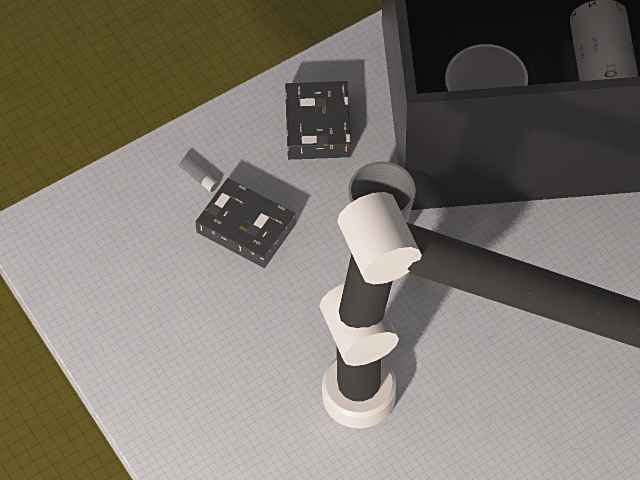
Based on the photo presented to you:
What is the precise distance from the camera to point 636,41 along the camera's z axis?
8.909 ft

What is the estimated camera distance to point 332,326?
233.5 centimetres

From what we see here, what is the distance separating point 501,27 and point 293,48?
3.091ft

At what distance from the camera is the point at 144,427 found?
97.70 inches

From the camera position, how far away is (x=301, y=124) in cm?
263.5

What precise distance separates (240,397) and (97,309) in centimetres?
19.3

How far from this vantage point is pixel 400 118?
2.541 metres

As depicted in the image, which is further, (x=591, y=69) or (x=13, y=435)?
(x=13, y=435)

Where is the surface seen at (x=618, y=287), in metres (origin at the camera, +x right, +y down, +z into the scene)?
(0.329, 0.052, 2.557)

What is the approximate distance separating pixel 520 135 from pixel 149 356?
1.535 ft

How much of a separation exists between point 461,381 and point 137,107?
121.9cm

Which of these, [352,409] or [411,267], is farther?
[352,409]

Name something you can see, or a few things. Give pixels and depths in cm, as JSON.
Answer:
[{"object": "battery", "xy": [198, 174], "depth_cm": 262.2}]

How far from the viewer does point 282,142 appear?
2.658 metres

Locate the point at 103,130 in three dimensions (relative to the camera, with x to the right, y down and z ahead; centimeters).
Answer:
(-33.3, -16.8, 356.4)

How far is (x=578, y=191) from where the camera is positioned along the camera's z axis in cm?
260.5

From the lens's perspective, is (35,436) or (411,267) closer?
(411,267)

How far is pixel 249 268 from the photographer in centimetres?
257.6
